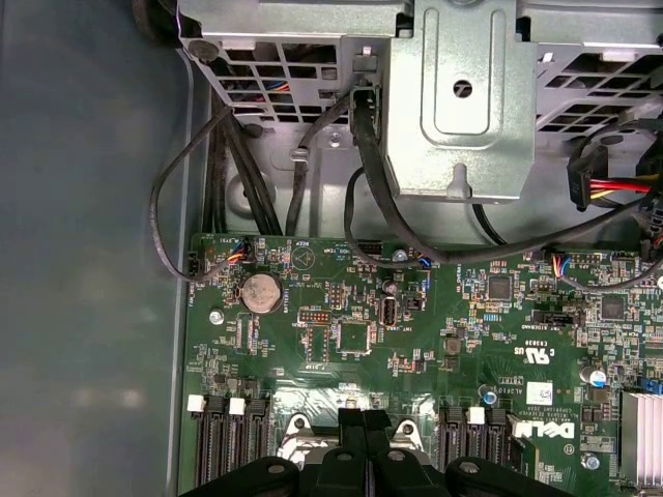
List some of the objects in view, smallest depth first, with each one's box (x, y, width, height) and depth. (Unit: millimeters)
perforated metal drive cage: [179, 0, 484, 203]; 133 mm
silver metal bracket: [383, 0, 154, 202]; 133 mm
black cable: [353, 101, 287, 163]; 142 mm
black cable: [285, 94, 65, 142]; 186 mm
silver heat sink: [622, 393, 41, 94]; 196 mm
black cable: [559, 257, 104, 37]; 199 mm
cylindrical capacitor: [579, 366, 28, 22]; 199 mm
cylindrical capacitor: [382, 280, 16, 16]; 201 mm
cylindrical capacitor: [478, 384, 20, 22]; 202 mm
black memory slot: [466, 425, 20, 34]; 203 mm
black cable: [344, 169, 296, 100]; 204 mm
square black chip: [601, 295, 25, 25]; 208 mm
square black chip: [488, 275, 24, 25]; 211 mm
green circuit board: [179, 234, 484, 262]; 214 mm
black cable: [472, 204, 35, 41]; 216 mm
black cable: [224, 116, 59, 120]; 225 mm
black cable: [224, 127, 47, 108]; 227 mm
black cable: [211, 95, 17, 138]; 233 mm

